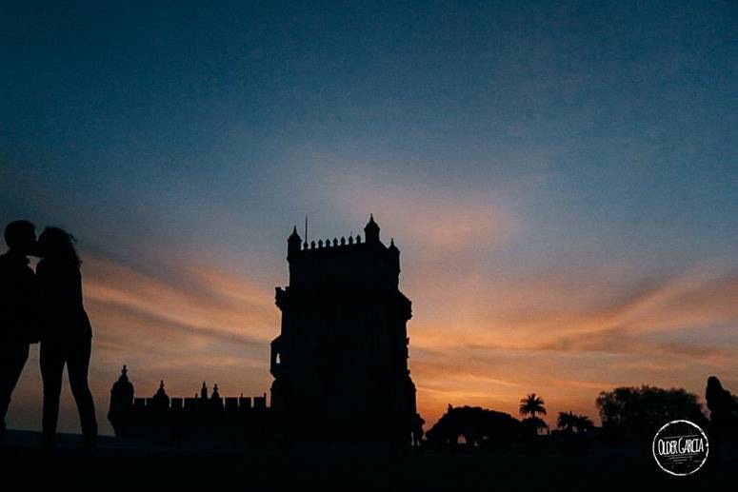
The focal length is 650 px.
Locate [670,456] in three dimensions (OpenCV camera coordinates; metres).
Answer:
(4.40, 3.07, 9.48)

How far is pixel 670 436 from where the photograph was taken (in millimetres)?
9125

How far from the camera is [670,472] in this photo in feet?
32.2

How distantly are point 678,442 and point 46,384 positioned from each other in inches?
342

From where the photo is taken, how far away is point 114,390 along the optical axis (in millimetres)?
56438

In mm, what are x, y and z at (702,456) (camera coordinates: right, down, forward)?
(4678, 2954, 9117)

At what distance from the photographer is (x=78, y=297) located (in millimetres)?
8836

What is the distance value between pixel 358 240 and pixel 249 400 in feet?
53.0

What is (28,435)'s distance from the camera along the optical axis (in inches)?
615

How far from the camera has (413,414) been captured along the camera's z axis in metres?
55.7

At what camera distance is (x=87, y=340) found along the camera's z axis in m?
8.81

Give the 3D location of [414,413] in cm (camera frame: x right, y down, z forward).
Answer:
(394, 1446, 5603)

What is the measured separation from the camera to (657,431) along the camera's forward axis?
9.38 metres

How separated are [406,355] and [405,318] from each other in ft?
10.7

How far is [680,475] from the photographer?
411 inches
